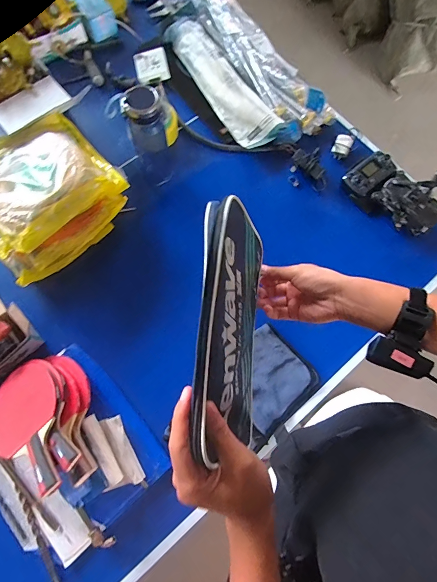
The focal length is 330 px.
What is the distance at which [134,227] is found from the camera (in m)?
0.799

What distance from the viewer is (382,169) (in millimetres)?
812

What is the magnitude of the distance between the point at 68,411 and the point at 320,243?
27.28 inches

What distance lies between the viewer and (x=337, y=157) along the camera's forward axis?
0.858 meters

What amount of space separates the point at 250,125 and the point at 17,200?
0.582 meters

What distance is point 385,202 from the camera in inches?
31.04

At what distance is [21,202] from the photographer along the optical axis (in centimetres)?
64.9

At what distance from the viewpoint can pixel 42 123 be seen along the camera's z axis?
0.764m

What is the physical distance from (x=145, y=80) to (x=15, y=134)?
37.7cm

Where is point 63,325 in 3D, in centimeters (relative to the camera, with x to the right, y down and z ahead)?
(-34.5, 7.8, 73.8)

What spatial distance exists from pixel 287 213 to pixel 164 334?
1.467 ft

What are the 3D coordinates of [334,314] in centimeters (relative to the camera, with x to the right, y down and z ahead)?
(15.7, 3.1, 44.7)

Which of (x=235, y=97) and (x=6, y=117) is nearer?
(x=6, y=117)

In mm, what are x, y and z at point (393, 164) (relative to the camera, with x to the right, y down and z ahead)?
(436, -314, 824)

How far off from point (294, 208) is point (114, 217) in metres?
0.452

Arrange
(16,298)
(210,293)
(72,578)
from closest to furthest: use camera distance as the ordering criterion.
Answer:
1. (210,293)
2. (72,578)
3. (16,298)

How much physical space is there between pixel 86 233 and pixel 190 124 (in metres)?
0.410

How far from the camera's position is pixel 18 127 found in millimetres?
762

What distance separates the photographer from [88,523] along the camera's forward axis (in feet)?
2.001

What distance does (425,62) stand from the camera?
66.01 inches

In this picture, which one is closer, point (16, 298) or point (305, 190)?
point (16, 298)

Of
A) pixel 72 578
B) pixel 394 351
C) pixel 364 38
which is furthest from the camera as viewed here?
pixel 364 38

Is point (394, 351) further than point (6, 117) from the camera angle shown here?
No
